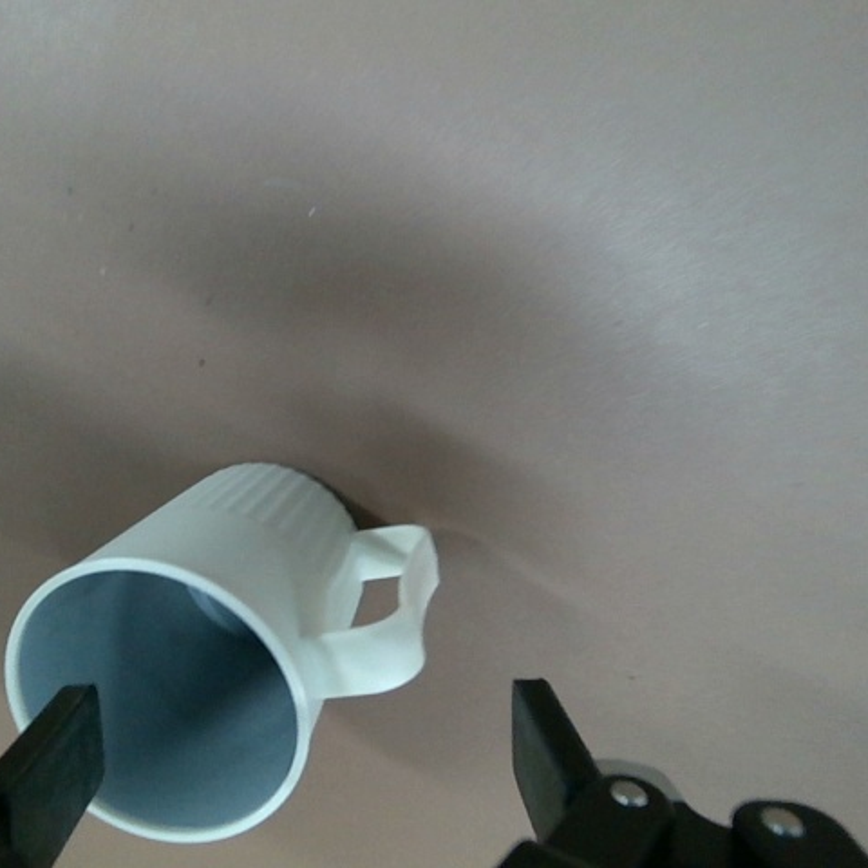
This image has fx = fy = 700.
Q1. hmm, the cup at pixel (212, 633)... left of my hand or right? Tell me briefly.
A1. Left, I think.

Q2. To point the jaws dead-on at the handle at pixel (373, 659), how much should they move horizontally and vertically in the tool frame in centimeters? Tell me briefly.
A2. 1.5 cm to the right and 0.5 cm up, roughly.

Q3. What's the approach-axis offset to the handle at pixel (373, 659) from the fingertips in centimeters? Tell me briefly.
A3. 0.7 cm along the approach axis.

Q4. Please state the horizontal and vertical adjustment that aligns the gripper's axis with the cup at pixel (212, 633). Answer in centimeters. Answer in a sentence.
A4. The sideways and vertical offset from the gripper's axis to the cup at pixel (212, 633) is 4.2 cm to the left and 2.5 cm down.

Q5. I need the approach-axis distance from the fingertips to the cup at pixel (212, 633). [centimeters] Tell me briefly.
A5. Close to 9.5 cm.

